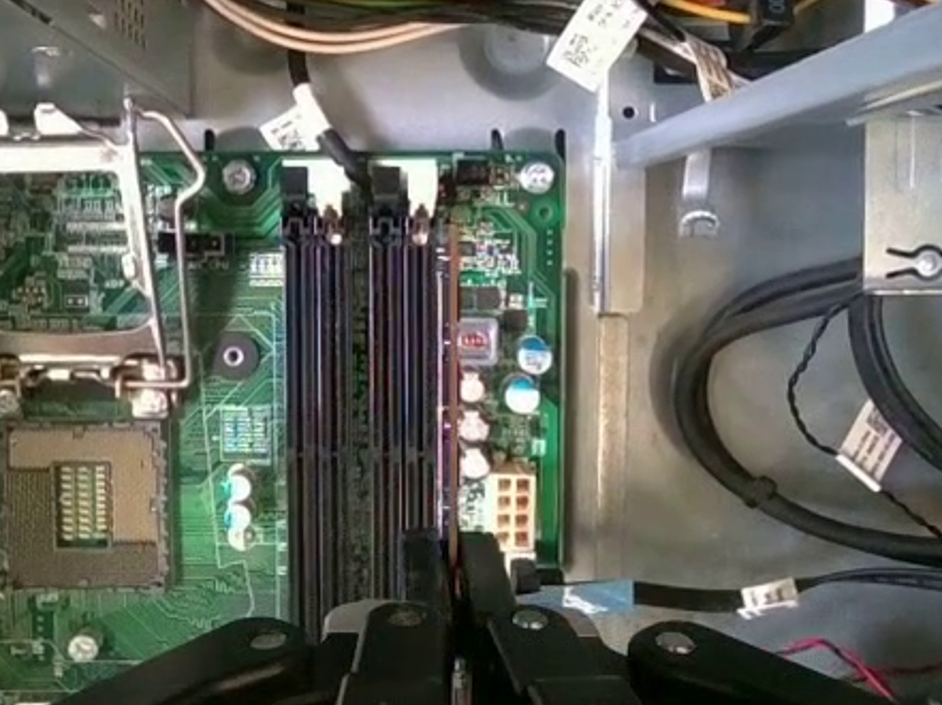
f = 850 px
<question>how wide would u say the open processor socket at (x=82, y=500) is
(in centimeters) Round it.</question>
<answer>4 cm.</answer>
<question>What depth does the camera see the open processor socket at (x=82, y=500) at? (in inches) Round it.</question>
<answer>8 in.</answer>
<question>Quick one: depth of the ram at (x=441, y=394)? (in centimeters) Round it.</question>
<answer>20 cm.</answer>
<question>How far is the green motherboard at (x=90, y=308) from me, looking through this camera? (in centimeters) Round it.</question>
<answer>20 cm.</answer>
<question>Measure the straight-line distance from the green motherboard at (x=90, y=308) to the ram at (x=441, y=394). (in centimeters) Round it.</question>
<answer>9 cm.</answer>
